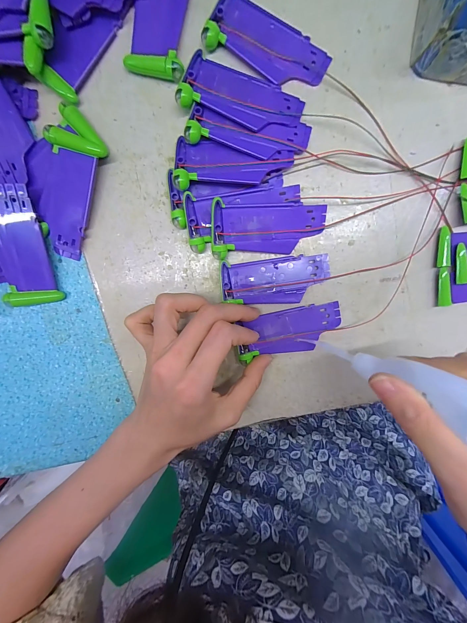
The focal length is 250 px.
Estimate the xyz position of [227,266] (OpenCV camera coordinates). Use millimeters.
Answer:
(-5, -38, 210)

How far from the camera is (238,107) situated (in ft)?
0.627

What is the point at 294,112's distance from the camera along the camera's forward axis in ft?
0.630

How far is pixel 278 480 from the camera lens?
0.919 feet

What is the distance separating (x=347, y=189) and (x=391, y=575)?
1.057 feet

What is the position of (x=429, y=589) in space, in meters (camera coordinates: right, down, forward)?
(0.157, 0.223, 0.203)

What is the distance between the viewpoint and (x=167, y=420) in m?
0.179

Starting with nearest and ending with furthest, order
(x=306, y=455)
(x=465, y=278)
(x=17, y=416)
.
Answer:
1. (x=465, y=278)
2. (x=17, y=416)
3. (x=306, y=455)

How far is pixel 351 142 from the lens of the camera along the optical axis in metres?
0.197

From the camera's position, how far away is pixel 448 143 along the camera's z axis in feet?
0.638

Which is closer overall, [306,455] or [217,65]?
[217,65]

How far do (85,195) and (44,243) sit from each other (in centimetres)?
5.2

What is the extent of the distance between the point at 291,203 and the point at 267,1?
0.473 ft

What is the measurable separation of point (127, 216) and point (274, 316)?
0.148 meters

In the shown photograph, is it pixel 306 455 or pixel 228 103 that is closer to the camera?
pixel 228 103

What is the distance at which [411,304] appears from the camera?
0.215 meters

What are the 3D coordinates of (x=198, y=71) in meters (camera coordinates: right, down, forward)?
(-0.026, -0.177, 0.187)

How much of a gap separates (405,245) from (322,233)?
69 mm

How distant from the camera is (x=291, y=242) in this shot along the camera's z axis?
0.677 ft

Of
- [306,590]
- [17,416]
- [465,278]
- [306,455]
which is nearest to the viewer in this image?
[306,590]

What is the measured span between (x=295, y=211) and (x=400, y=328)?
13.5 cm

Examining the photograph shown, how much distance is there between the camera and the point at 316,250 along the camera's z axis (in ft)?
0.692

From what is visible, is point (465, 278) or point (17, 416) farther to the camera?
point (17, 416)
